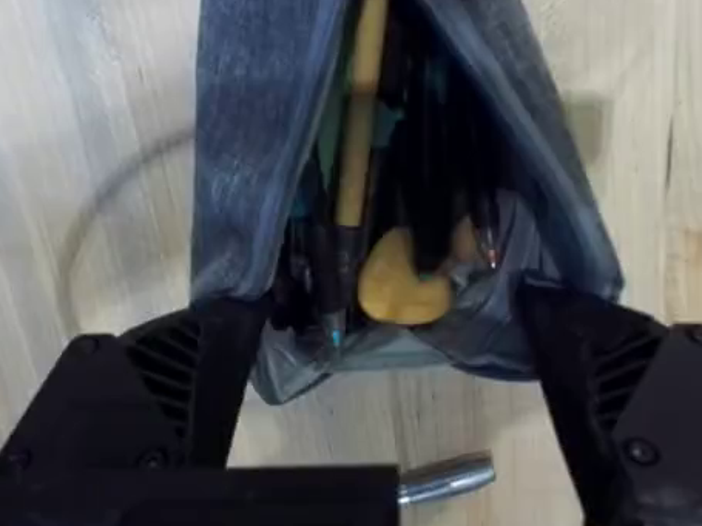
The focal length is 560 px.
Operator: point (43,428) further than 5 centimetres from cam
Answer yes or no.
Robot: yes
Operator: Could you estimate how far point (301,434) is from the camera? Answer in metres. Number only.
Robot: 0.282
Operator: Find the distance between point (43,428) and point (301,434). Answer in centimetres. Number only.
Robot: 17.2
